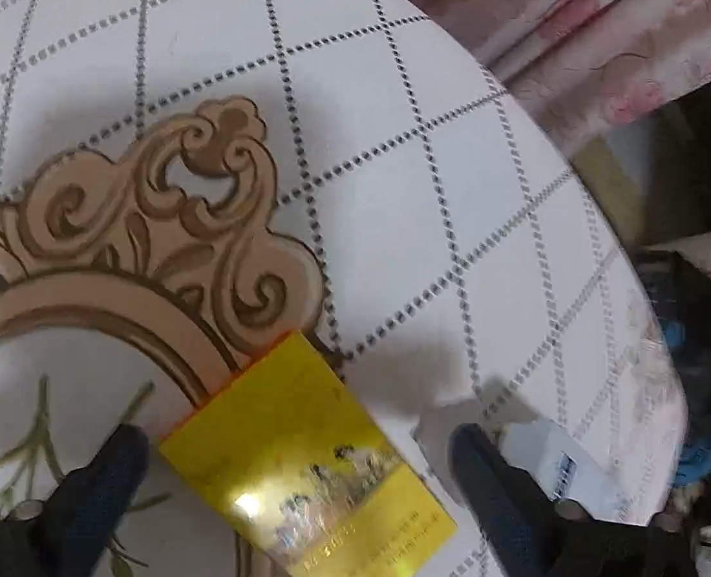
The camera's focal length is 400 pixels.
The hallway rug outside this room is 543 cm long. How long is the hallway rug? The hallway rug is 543 cm long.
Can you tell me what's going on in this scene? A gripper with two dark fingers is held over a table with a white covering, patterned with dotted lines and brown scrollwork. A shiny yellow packet with small printed figures lies between the fingers, and a white object sits near the right one. Pink patterned fabric hangs in the top right corner.
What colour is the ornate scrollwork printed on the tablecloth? Tan and brown
what is distance of the point at (370, 512) to the camera
(Unit: centimeters) 11.6 cm
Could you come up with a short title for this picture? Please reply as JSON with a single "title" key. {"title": "Gripper Above a Yellow Packet on a Patterned Table"}
Estimate the distance between the camera and the yellow box seen at (313, 483). (Unit: centimeters) 11.2 cm
